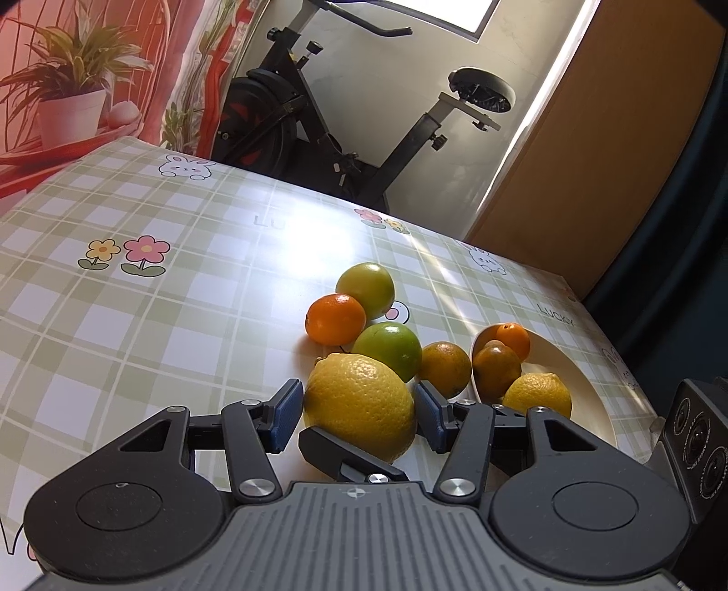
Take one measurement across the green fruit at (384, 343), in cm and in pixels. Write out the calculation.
Real span ≈ 4.5 cm
Endpoints: (363, 331), (421, 363)
Apparent span = sqrt((421 - 363)^2 + (363 - 331)^2) = 66 px
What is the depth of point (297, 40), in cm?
86.8
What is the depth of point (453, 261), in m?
0.449
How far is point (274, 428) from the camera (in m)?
0.098
